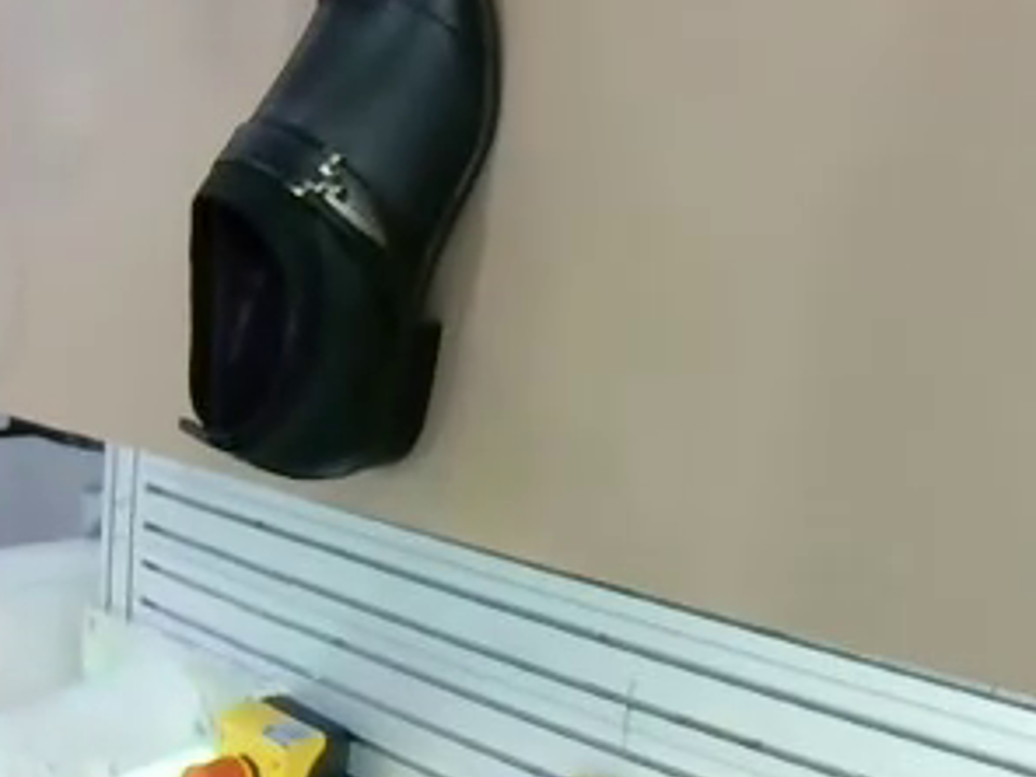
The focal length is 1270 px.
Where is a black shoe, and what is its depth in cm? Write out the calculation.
Position in the image: (327, 208)
Edge pixels: (232, 138), (467, 195)
Span in pixels = sqrt((467 - 232)**2 + (195 - 138)**2) = 242 px
True span ~ 10.1 cm
Distance from the camera = focal length * true span / span in pixels = 1270 * 10.1 / 242 = 53.0 cm
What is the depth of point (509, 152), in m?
0.523
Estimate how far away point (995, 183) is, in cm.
40.5
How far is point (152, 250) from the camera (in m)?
0.679
